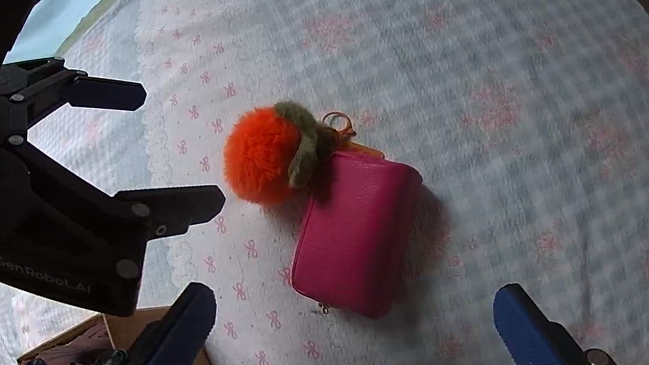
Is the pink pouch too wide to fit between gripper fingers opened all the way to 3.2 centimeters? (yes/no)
yes
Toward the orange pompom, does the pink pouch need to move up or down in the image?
up
